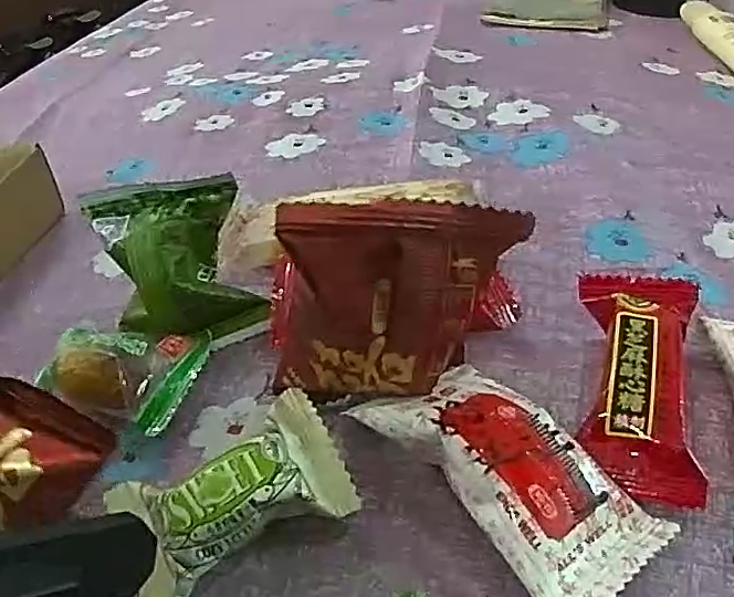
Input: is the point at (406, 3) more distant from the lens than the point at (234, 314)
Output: Yes.
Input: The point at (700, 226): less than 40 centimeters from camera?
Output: Yes.
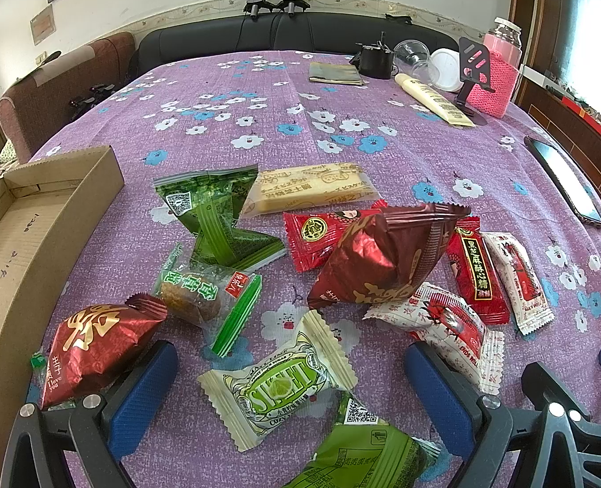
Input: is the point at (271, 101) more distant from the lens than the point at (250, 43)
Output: No.
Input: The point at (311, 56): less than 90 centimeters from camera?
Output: Yes.
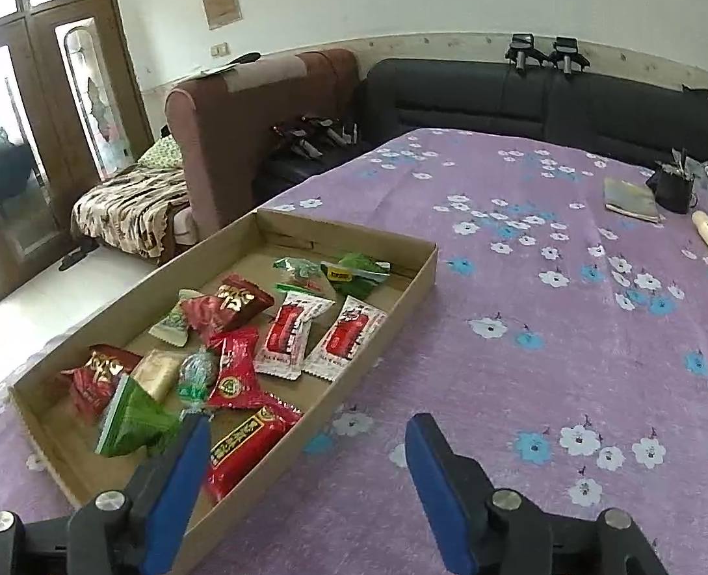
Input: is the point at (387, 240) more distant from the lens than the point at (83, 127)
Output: No.
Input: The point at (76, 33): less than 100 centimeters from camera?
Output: No.
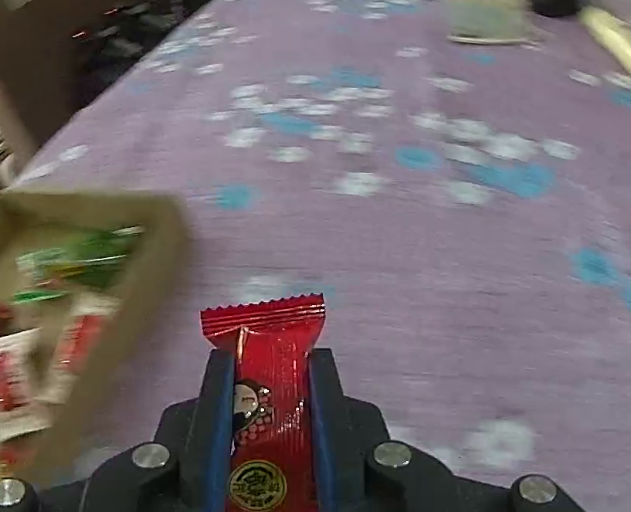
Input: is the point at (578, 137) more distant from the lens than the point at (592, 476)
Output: Yes.
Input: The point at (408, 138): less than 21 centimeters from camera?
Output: No.
